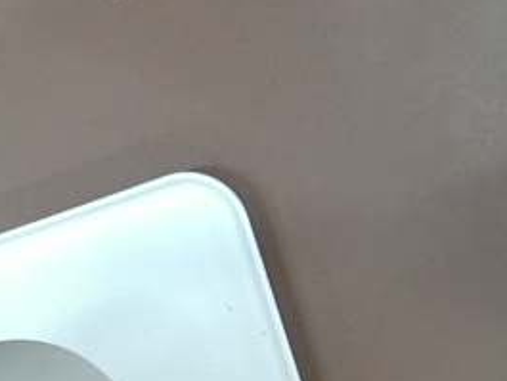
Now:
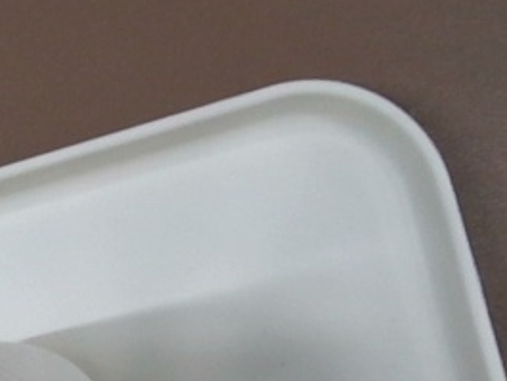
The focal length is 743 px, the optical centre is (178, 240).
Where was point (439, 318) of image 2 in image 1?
[251, 279]
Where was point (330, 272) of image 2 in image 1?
[202, 260]
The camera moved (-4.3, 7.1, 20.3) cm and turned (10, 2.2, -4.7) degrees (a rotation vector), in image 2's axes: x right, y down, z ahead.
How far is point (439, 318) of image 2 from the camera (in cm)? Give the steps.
Same point in image 1: (251, 279)
Lens distortion: small
With the camera's turn undone = (251, 279) rotated by (-10, -2.2, 4.7) degrees = (215, 416)
Disparity in x = 215 − 439 = -224 px
Pixels from centre = 215 − 178 = 37 px
Depth = (focal length × move right − pixels from centre × move ahead) ÷ disparity = (743 × (-4.3) − 37 × 20.3) ÷ (-224) = (-3194.9 − 751.1) ÷ (-224) = -3946 ÷ (-224) = 17.6 cm
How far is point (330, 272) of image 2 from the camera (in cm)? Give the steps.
Same point in image 1: (202, 260)
Lens distortion: small
With the camera's turn undone = (202, 260) rotated by (-10, -2.2, 4.7) degrees = (166, 392)
Disparity in x = 166 − 330 = -164 px
Pixels from centre = 166 − 178 = -12 px
Depth = (focal length × move right − pixels from centre × move ahead) ÷ disparity = (743 × (-4.3) − (-12) × 20.3) ÷ (-164) = (-3194.9 − (-243.6)) ÷ (-164) = -2951.3 ÷ (-164) = 18.0 cm
